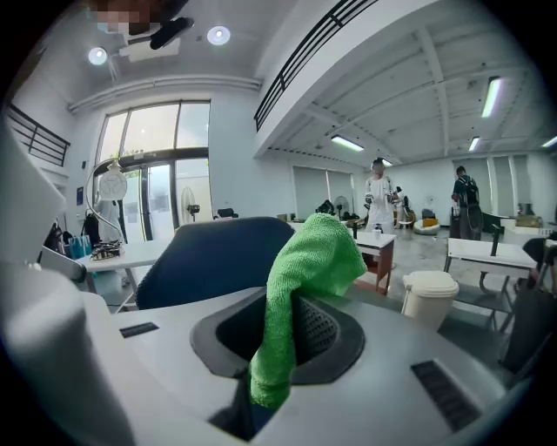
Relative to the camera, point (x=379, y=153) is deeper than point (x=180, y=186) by 85 centimetres.
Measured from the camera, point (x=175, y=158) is 265 centimetres away.
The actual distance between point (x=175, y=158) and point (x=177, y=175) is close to 45 centimetres.
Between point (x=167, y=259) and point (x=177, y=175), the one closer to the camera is point (x=167, y=259).
